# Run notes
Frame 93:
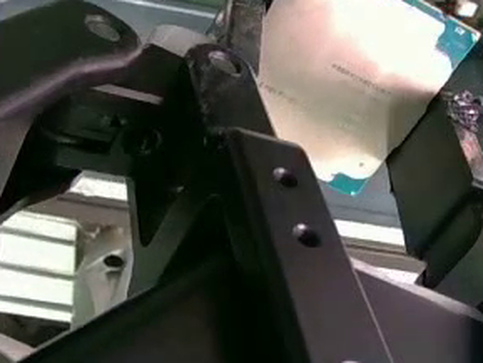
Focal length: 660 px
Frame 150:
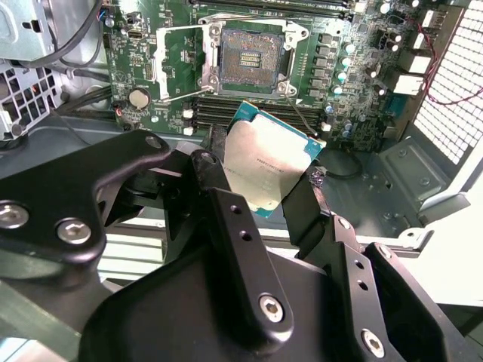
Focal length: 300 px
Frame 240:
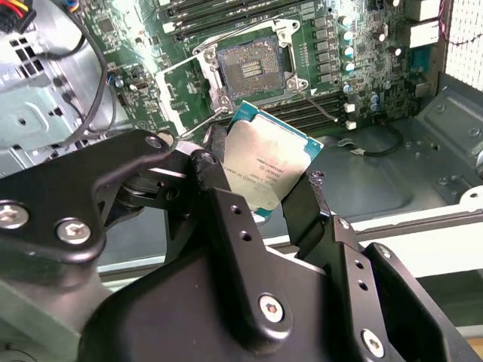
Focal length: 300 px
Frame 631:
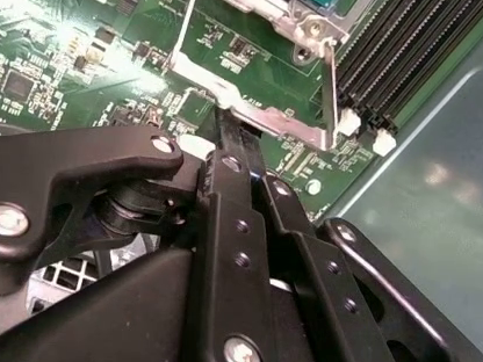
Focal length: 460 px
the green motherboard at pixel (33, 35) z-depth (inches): 7.1
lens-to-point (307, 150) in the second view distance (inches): 5.6
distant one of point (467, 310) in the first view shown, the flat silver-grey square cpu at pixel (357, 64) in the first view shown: flat silver-grey square cpu at pixel (357, 64) in the first view shown
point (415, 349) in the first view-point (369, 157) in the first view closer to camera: point (415, 349) in the first view
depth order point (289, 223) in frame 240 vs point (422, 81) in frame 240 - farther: point (422, 81) in frame 240
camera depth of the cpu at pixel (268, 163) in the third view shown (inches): 5.7
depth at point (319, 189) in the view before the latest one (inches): 5.6
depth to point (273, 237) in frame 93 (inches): 3.0
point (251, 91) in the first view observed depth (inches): 4.2
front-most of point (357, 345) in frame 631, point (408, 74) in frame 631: point (357, 345) in frame 631
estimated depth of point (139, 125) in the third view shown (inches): 13.1
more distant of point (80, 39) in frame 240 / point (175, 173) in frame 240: point (80, 39) in frame 240
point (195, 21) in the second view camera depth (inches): 10.8
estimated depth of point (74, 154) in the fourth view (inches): 3.5
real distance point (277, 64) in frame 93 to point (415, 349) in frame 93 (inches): 3.0
